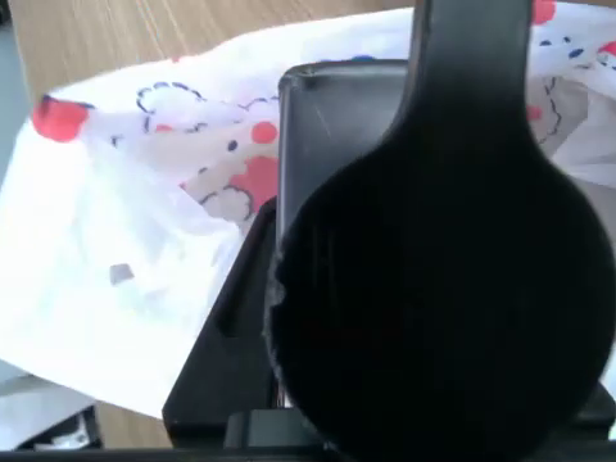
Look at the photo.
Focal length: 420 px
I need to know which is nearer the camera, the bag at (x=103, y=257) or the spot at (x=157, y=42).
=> The bag at (x=103, y=257), I think.
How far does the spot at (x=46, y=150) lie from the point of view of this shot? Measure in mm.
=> 193 millimeters, roughly.
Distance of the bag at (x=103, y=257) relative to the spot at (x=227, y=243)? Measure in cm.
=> Straight line: 6.4 centimeters.
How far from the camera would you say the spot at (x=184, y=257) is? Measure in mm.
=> The spot at (x=184, y=257) sits about 223 millimeters away.
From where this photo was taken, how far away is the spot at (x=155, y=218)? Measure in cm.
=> The spot at (x=155, y=218) sits about 22.1 centimeters away.
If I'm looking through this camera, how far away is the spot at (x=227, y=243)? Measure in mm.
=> The spot at (x=227, y=243) sits about 236 millimeters away.
